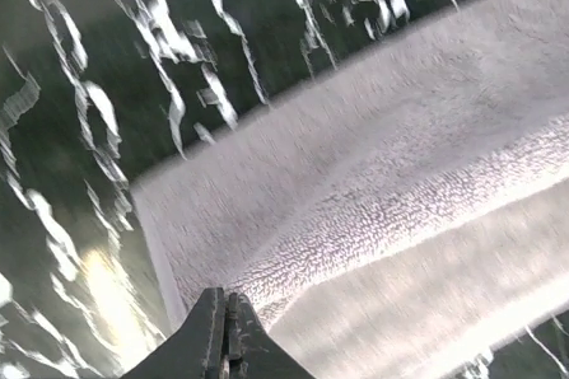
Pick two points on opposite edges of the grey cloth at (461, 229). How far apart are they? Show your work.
Real size ≈ 21.9 cm
Endpoints: (365, 55), (517, 330)
Size in the image = √((517 - 365)² + (330 - 55)²) = 314 px
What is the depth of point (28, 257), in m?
0.305
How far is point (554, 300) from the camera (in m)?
0.350
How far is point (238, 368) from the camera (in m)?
0.088
